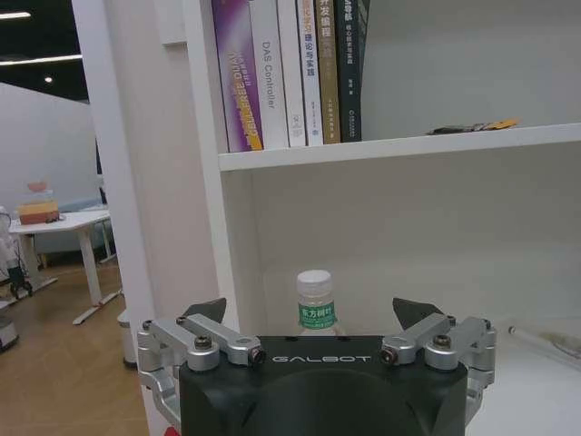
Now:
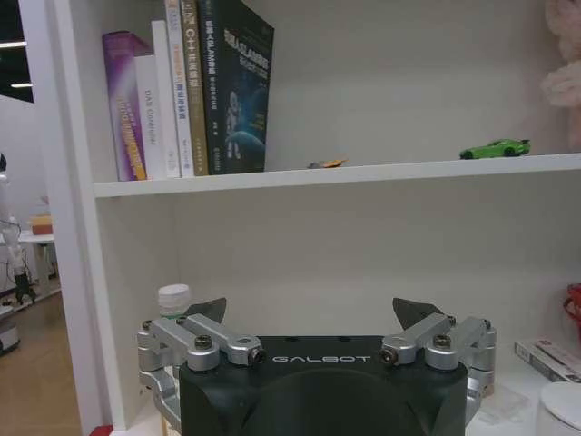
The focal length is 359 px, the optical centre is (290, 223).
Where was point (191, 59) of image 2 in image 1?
[322, 2]
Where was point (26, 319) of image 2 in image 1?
[21, 313]
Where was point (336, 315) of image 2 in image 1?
[431, 296]
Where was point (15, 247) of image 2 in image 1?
[7, 238]
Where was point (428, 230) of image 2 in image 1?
[531, 201]
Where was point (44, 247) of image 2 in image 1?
[31, 238]
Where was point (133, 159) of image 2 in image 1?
[247, 126]
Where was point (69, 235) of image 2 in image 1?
[130, 221]
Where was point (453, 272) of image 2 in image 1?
[555, 245]
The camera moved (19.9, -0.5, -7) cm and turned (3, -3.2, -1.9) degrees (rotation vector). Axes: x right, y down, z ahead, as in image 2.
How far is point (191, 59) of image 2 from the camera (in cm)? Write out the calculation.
In image 1: (322, 2)
Lens distortion: small
Corrected for the turn = (322, 2) rotated by (-3, 3.2, 1.9) degrees = (348, 27)
Parallax in x = 348 - 191 = 157 px
Pixels from centre = 348 - 290 = 58 px
Depth = (focal length × move right - pixels from centre × move ahead) / parallax = (359 × 19.9 - 58 × (-7)) / 157 = (7144.1 - (-406)) / 157 = 7550.1 / 157 = 48.1 cm
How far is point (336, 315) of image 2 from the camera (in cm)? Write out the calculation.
In image 1: (431, 296)
Lens distortion: small
Corrected for the turn = (431, 296) rotated by (-3, 3.2, 1.9) degrees = (454, 323)
Parallax in x = 454 - 336 = 118 px
Pixels from centre = 454 - 290 = 164 px
Depth = (focal length × move right - pixels from centre × move ahead) / parallax = (359 × 19.9 - 164 × (-7)) / 118 = (7144.1 - (-1148)) / 118 = 8292.1 / 118 = 70.3 cm
